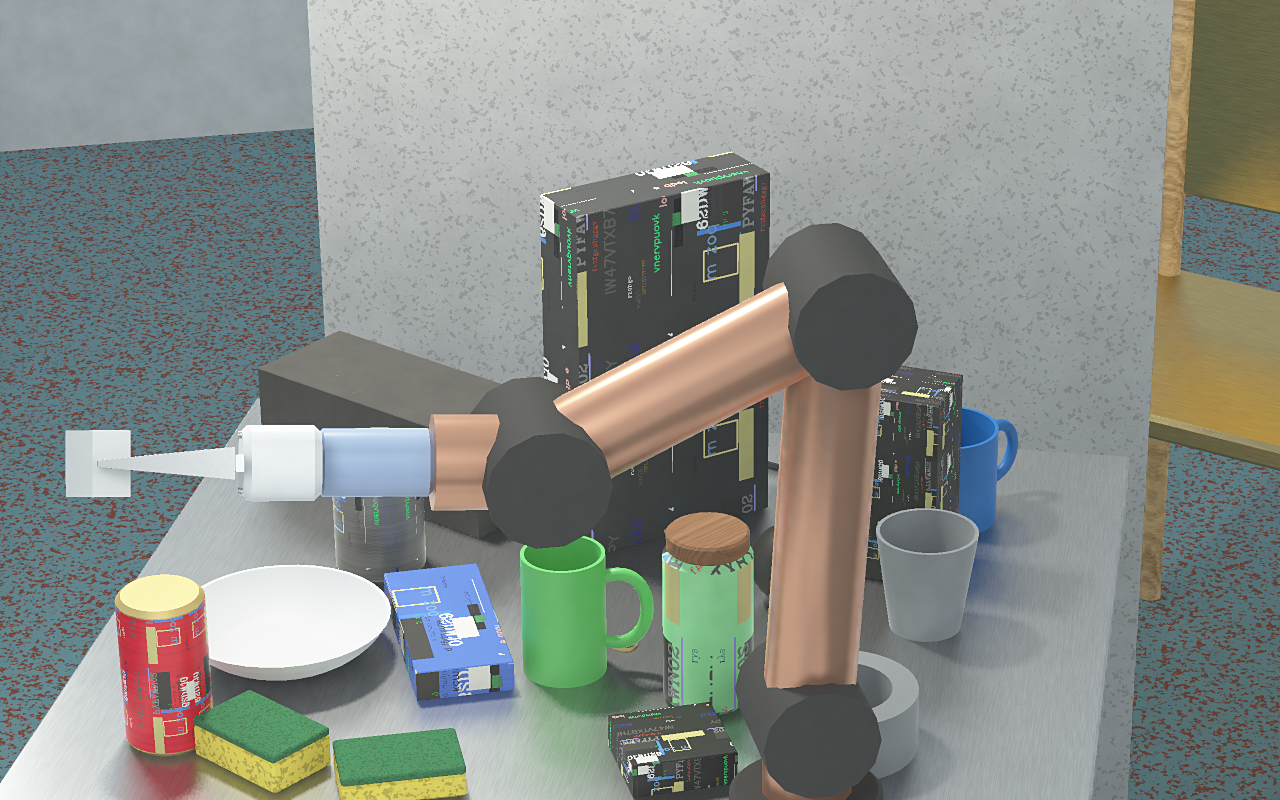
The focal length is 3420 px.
the block at (x=87, y=463) z-depth = 2.20 m
direct distance the spot at pixel (x=95, y=65)–the can at (x=163, y=662) = 3.65 m
the box at (x=672, y=749) camera distance = 2.49 m
distance the spot at pixel (x=634, y=527) to the box at (x=672, y=749) = 0.38 m
measured depth of the can at (x=163, y=662) = 2.51 m
distance camera to the spot at pixel (x=895, y=379) = 2.75 m
measured distance the jar at (x=706, y=609) to the spot at pixel (x=1048, y=498) = 0.49 m
